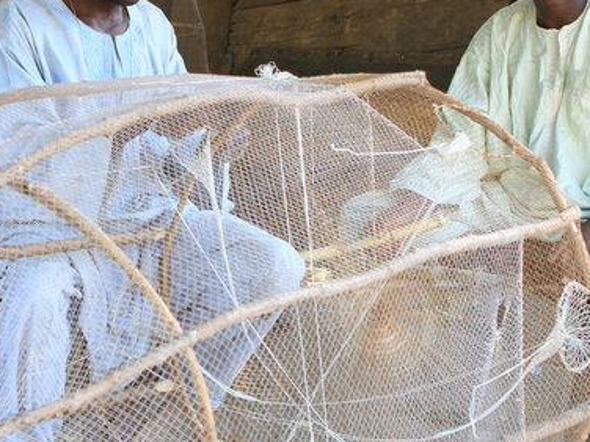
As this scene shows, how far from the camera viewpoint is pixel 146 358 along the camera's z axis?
2040 mm

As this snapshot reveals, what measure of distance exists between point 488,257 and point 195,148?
0.70 m

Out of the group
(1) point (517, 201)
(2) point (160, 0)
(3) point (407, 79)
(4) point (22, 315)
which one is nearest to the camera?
(4) point (22, 315)

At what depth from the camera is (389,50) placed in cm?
589

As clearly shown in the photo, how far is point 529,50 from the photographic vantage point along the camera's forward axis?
152 inches

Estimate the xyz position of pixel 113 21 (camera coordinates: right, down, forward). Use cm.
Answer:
(-42, -46, 317)

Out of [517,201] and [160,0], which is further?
[160,0]

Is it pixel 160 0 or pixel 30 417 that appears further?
pixel 160 0

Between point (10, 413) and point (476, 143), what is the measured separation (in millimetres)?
1724

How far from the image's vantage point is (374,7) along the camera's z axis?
19.3ft

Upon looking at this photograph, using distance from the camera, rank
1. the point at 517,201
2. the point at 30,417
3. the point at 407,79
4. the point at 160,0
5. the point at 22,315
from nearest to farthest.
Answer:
the point at 30,417 < the point at 22,315 < the point at 407,79 < the point at 517,201 < the point at 160,0

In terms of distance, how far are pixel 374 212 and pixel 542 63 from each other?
3.28 ft

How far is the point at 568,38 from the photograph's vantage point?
382 centimetres

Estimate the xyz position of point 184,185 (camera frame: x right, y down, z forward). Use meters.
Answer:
(-0.23, -0.07, 2.83)

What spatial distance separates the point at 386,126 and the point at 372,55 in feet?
9.59

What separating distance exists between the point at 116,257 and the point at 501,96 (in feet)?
6.77

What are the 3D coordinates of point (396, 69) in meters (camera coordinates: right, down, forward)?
(0.43, -0.64, 5.94)

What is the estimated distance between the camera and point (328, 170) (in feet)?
9.90

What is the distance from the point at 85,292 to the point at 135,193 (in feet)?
1.24

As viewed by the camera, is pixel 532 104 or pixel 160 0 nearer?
pixel 532 104

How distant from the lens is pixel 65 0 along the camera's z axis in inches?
122

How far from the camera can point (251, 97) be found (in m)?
2.42

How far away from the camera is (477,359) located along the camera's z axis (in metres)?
3.07
